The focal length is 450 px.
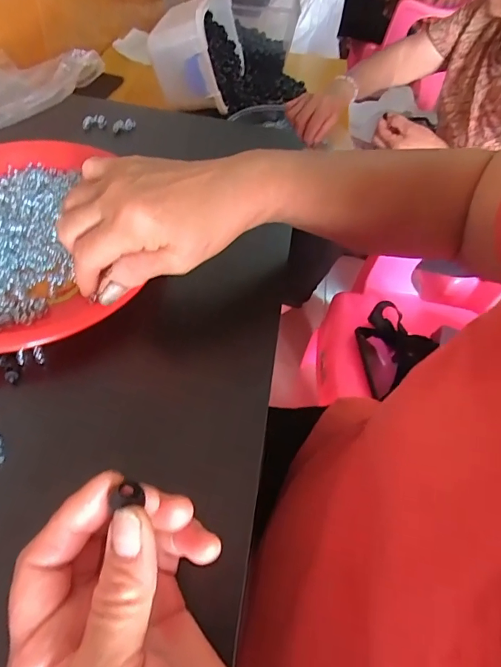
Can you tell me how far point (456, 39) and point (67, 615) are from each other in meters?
1.11

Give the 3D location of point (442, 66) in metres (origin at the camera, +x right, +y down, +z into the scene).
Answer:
(0.410, -0.575, 0.936)

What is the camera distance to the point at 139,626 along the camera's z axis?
0.17 meters

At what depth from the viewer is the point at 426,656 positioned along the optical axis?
186 mm

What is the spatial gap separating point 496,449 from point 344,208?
0.597ft

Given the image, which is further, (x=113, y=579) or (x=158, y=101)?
(x=158, y=101)

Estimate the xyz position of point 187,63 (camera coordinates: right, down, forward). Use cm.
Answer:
(-11.3, -49.5, 75.3)

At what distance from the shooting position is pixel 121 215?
243mm

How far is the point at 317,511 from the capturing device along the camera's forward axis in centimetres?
28.9

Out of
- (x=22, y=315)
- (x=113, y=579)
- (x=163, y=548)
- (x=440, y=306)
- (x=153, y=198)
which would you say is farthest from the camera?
(x=440, y=306)

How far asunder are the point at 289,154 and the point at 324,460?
21.7cm

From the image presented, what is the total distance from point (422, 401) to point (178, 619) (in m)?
0.16

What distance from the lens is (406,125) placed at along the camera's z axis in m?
0.83

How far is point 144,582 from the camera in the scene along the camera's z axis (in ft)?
0.59

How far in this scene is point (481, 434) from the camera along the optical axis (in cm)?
21.3

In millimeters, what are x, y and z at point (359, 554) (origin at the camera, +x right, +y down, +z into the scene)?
(50, 101, 229)

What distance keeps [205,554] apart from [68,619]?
2.31 inches

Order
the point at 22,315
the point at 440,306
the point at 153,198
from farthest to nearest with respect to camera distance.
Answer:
the point at 440,306, the point at 22,315, the point at 153,198

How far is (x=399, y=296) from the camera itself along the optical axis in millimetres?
952

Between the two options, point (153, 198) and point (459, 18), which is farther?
point (459, 18)

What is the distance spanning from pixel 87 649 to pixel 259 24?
49.09 inches

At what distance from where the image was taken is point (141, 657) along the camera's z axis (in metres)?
0.17
